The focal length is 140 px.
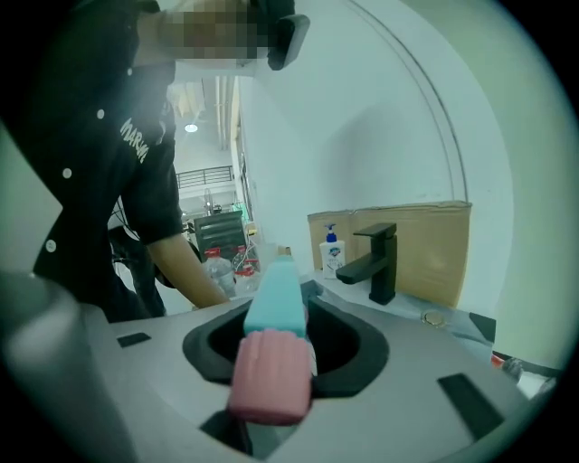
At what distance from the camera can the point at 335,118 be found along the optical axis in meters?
0.393

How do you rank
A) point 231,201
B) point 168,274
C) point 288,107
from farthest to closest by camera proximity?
point 231,201
point 288,107
point 168,274

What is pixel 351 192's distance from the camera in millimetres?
422

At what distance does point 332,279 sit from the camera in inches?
15.77

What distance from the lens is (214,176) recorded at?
472.0cm

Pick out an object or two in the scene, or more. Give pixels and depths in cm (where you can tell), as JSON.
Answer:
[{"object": "soap dispenser", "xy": [331, 250], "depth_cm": 39.5}, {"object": "ribbed pink collar", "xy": [269, 376]}]

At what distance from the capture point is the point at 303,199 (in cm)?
72.0

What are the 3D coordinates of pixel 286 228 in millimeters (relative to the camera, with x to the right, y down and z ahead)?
(-10, -10, 1029)

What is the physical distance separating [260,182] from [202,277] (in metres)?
1.407

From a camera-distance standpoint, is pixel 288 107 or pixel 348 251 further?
pixel 288 107

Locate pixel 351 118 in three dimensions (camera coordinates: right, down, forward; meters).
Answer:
(0.202, -0.351, 0.337)

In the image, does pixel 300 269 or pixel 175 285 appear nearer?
pixel 175 285

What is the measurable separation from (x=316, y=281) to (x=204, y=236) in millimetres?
1170

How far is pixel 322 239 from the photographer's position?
0.598 meters

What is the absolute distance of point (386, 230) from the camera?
0.219m

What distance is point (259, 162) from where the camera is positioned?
139.9cm

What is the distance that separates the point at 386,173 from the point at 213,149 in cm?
603.2

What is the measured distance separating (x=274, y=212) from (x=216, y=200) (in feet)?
15.298
